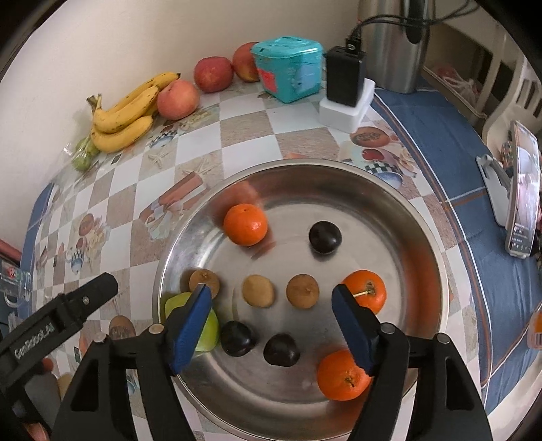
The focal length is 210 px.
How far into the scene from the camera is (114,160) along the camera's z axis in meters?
0.285

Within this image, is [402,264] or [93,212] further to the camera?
[93,212]

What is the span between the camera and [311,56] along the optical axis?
189 millimetres

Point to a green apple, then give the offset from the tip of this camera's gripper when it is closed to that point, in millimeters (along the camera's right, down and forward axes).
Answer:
(207,334), offset (-47, 38, 6)

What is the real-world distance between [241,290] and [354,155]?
180 millimetres

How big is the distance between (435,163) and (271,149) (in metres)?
0.204

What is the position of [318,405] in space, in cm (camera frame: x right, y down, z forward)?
(3.9, 13.8, 12.1)

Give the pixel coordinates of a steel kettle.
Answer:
(393, 44)

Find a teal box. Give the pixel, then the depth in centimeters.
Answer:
[288, 73], 20.5 centimeters

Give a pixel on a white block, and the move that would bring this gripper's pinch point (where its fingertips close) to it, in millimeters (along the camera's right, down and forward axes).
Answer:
[340, 115], offset (80, -172, 72)

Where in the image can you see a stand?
[518,190]

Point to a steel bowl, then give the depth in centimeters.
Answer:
(400, 217), 14.6 centimeters

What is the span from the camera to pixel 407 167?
18.7 centimetres

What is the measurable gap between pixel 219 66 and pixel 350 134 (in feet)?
0.815

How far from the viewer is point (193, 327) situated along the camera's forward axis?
83 millimetres

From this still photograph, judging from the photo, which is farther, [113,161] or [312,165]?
[113,161]

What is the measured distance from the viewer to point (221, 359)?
0.150 metres

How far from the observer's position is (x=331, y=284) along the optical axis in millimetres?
161

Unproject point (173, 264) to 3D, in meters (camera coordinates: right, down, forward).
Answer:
(-0.082, 0.027, 0.162)

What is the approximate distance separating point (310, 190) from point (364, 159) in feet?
0.262

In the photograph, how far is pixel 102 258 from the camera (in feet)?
0.701

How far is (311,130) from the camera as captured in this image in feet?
0.741

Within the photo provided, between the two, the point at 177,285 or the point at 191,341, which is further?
the point at 177,285
